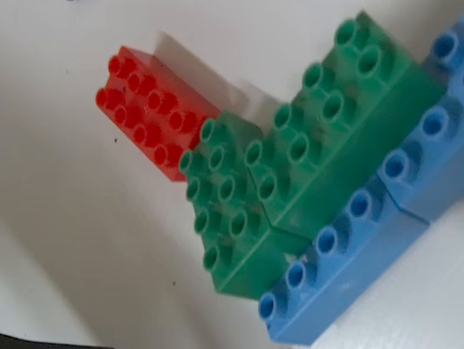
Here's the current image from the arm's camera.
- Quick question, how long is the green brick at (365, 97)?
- 5.9 centimetres.
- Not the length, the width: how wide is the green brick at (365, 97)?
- 3.3 centimetres.
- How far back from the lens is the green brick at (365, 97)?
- 13.6 centimetres.
